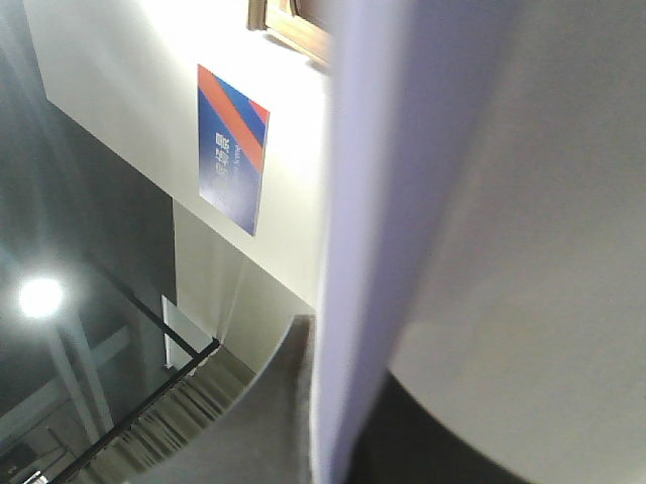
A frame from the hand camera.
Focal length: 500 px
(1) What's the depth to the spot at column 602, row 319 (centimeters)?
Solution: Approximately 42 centimeters.
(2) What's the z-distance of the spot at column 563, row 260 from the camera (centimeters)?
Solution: Approximately 40 centimeters.
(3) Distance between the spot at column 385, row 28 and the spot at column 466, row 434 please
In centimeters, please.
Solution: Approximately 72 centimeters.
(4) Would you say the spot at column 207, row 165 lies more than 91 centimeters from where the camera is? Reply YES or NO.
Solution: YES.
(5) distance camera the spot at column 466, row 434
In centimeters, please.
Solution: Approximately 76 centimeters.
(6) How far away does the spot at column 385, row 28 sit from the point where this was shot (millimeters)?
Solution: Approximately 181 millimeters.
